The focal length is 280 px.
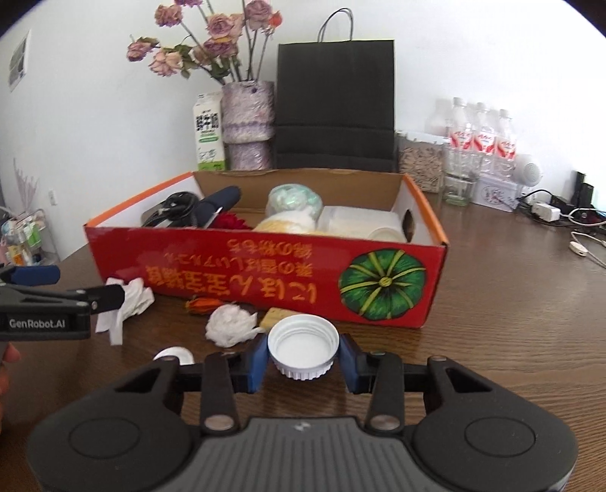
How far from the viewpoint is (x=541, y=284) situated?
245 millimetres

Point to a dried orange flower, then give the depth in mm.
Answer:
(202, 305), 217 mm

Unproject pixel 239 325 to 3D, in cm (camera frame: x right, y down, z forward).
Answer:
(-4.3, 3.5, 18.6)

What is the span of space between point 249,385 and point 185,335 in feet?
0.439

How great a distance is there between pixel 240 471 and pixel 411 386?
68mm

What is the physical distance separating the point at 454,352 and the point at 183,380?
7.05 inches

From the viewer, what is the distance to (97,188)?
0.916 m

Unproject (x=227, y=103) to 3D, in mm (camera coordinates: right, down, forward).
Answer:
(-172, -387, 543)

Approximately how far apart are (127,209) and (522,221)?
0.654 m

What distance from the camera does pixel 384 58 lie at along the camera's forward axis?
1.359 ft

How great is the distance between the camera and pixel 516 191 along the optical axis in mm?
451

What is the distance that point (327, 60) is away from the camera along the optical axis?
0.462m

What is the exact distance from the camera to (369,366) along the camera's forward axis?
0.095 meters

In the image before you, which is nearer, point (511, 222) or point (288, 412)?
point (288, 412)

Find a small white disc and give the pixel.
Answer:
(175, 351)

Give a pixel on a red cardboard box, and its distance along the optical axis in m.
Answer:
(265,279), 0.203 m

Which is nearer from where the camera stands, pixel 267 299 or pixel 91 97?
pixel 267 299

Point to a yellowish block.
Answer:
[275, 315]

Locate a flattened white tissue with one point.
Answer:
(128,303)

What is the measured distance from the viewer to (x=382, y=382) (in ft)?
0.244

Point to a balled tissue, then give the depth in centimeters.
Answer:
(231,326), 18.6 centimeters

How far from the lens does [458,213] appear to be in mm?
439

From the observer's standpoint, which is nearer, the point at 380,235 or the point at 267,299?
the point at 267,299
